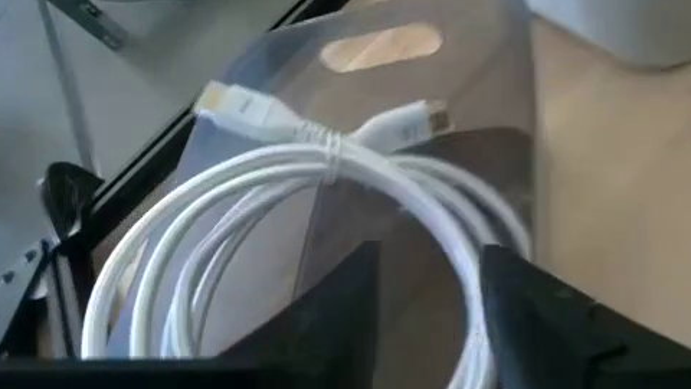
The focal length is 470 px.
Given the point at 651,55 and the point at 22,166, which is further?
the point at 22,166

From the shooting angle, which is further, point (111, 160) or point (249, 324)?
point (111, 160)

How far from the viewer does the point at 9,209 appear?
7.958ft

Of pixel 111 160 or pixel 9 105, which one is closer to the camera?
pixel 111 160

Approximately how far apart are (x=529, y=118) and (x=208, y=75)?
6.873 ft

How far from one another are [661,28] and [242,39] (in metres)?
2.16

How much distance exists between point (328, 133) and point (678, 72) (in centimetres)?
16.1

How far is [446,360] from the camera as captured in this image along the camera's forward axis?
0.19 meters

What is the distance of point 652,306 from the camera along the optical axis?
162 millimetres

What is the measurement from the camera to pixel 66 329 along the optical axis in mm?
300

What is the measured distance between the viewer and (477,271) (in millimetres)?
166

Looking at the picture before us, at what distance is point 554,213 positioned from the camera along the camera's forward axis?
0.645 feet

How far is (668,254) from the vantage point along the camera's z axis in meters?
0.17

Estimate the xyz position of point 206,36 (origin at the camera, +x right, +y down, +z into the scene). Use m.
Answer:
(-0.674, -0.771, 2.320)

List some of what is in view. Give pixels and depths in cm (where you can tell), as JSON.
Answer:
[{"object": "coil", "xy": [464, 274], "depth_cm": 16.8}, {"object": "white coiled USB cable", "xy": [313, 164]}, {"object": "clear bin", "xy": [484, 48]}]

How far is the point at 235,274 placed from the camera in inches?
10.24

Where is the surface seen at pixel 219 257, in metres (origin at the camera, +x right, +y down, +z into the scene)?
(-0.050, 0.025, 0.191)

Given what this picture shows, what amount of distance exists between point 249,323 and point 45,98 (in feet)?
10.48
